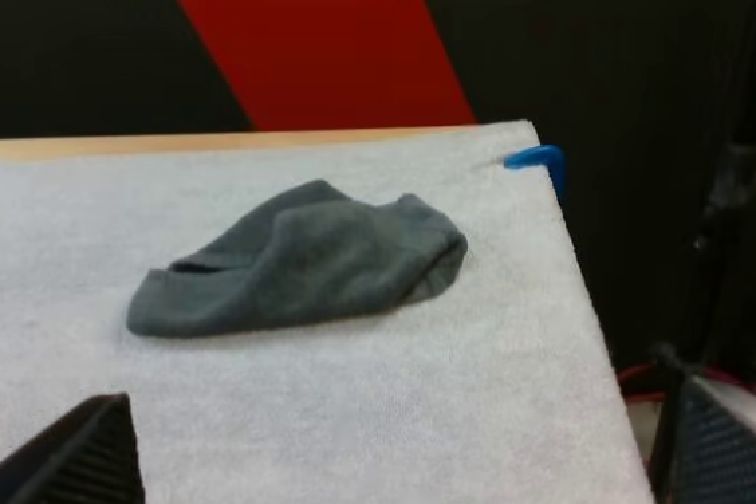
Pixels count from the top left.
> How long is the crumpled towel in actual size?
9.1 inches
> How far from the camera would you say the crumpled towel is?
22.7 inches
